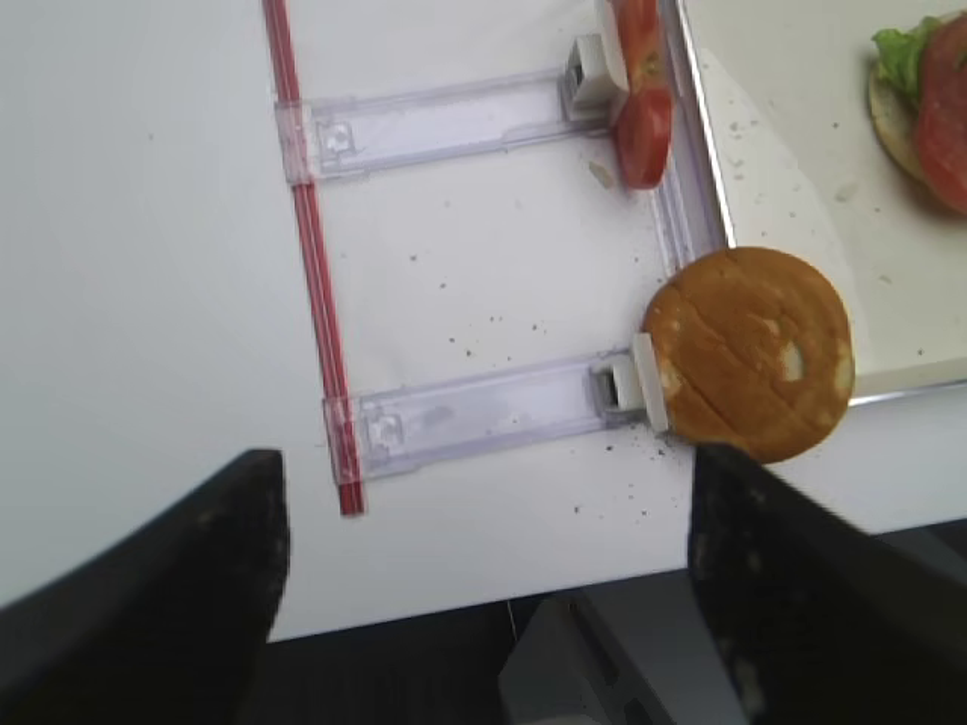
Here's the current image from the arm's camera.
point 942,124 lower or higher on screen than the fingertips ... higher
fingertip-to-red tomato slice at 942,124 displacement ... right 19.6cm, up 3.4cm, forward 22.3cm
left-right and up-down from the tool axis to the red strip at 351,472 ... left 5.9cm, down 11.2cm
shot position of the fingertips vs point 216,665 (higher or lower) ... higher
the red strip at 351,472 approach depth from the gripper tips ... 18.4cm
